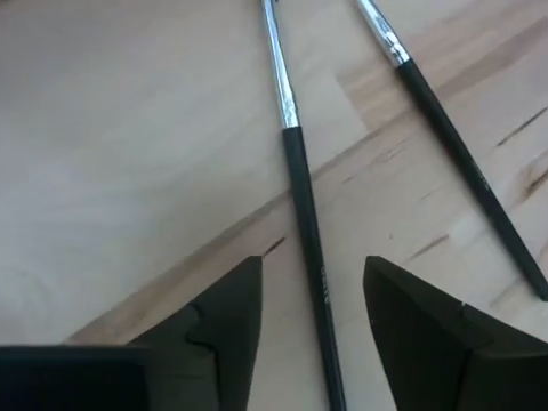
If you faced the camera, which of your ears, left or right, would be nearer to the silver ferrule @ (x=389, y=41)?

left

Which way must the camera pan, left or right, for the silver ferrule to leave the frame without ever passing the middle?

left

